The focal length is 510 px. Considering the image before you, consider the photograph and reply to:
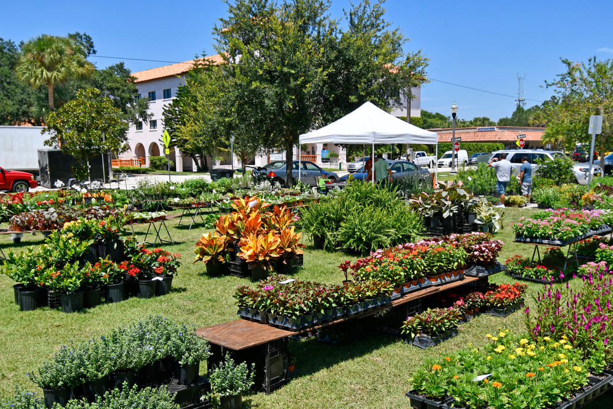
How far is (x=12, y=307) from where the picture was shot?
6569 mm

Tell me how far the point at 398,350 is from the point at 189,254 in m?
5.80

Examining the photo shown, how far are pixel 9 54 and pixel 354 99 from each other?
161 ft

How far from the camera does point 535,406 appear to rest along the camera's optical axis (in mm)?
2722

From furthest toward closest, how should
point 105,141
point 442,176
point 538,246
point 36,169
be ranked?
1. point 442,176
2. point 36,169
3. point 105,141
4. point 538,246

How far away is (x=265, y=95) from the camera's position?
717 inches

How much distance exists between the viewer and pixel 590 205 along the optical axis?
428 inches

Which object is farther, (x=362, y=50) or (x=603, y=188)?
(x=362, y=50)

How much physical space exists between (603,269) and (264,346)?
4.85 m

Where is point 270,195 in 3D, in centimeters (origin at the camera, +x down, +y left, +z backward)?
(-25, 95, -1352)

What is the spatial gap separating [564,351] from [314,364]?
7.42 feet

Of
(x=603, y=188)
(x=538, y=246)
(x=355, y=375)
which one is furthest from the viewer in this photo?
(x=603, y=188)

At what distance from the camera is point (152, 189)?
596 inches

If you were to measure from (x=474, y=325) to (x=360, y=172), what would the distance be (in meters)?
17.0

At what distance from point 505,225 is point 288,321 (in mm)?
10243

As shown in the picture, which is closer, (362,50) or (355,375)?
(355,375)

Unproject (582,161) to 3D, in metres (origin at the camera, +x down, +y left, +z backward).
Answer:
(-2.94, -18.86, -34.82)

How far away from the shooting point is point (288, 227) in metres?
8.61

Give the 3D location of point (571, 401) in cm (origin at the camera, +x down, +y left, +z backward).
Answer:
(114, -154, -292)

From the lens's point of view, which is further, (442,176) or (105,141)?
(442,176)

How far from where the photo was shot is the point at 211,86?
70.3 ft

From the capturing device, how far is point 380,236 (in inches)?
361

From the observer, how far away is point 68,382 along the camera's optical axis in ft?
11.2
